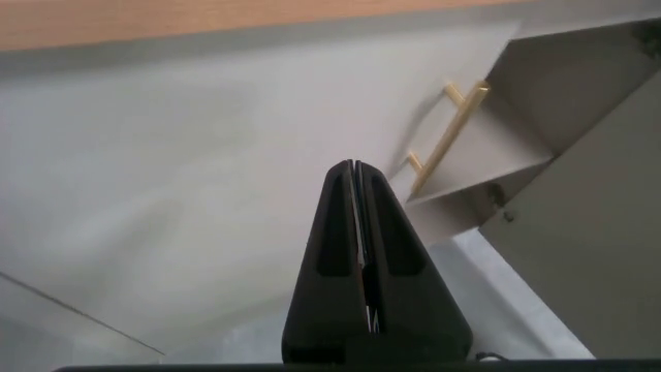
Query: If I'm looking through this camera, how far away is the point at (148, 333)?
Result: 54.1 centimetres
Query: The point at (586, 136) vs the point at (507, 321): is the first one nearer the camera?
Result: yes
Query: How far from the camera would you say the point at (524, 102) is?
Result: 67.2 centimetres
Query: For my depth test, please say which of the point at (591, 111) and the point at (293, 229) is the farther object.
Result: the point at (591, 111)
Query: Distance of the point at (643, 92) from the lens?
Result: 50.2 centimetres
